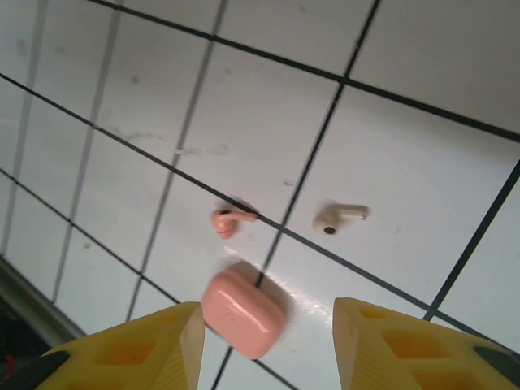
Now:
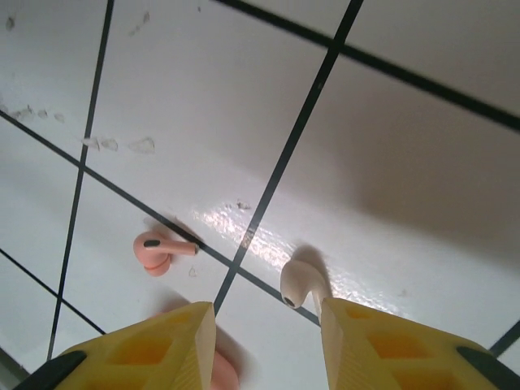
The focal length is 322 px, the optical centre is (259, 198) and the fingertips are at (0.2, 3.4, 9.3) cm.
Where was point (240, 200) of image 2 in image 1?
[286, 180]
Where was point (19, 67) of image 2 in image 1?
[136, 107]
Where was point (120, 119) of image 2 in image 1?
[205, 134]
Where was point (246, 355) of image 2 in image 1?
[289, 298]
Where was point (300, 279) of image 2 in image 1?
[328, 217]
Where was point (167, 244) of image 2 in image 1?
[236, 213]
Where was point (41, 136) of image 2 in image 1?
[144, 151]
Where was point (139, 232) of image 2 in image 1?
[212, 210]
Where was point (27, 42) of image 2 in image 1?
[145, 91]
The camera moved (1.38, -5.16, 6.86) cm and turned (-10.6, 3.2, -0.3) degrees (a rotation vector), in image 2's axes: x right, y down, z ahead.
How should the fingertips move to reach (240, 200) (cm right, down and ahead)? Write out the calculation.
In image 1: (286, 180)
Lens distortion: small
With the camera's turn undone = (286, 180) rotated by (10.6, -3.2, 0.3) degrees = (269, 119)
Shift in y = 119 − 200 = -81 px
Pixels from centre = 119 − 198 = -79 px
Depth = (focal length × move down − pixels from centre × move ahead) / shift = (322 × (-5.16) − (-79) × 6.86) / (-81) = (-1661.52 − (-541.94)) / (-81) = -1119.58 / (-81) = 13.8 cm
Right of the camera = (x − centre x) × depth / focal length = (240 − 259) × 13.8 / 322 = -0.8 cm
Down from the camera = (y − centre y) × depth / focal length = (200 − 198) × 13.8 / 322 = 0.1 cm
Offset = (right, down, depth) − fingertips = (-0.8, 0.1, 13.8) − (0.2, 3.4, 9.3) = (-1.0, -3.3, 4.5) cm
Would the fingertips close on that exact spot? no
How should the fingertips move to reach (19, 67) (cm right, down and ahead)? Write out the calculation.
In image 1: (136, 107)
Lens distortion: small
With the camera's turn undone = (136, 107) rotated by (10.6, -3.2, 0.3) degrees = (105, 34)
Shift in x = 105 − 19 = 86 px
Pixels from centre = 105 − 259 = -154 px
Depth = (focal length × move right − pixels from centre × move ahead) / shift = (322 × 1.38 − (-154) × 6.86) / 86 = (444.36 − (-1056.44)) / 86 = 1500.8 / 86 = 17.5 cm
Right of the camera ≈ -13.3 cm
Down from the camera ≈ -7.2 cm
Offset = (right, down, depth) − fingertips = (-13.3, -7.2, 17.5) − (0.2, 3.4, 9.3) = (-13.5, -10.6, 8.2) cm
Would the fingertips close on that exact spot? no
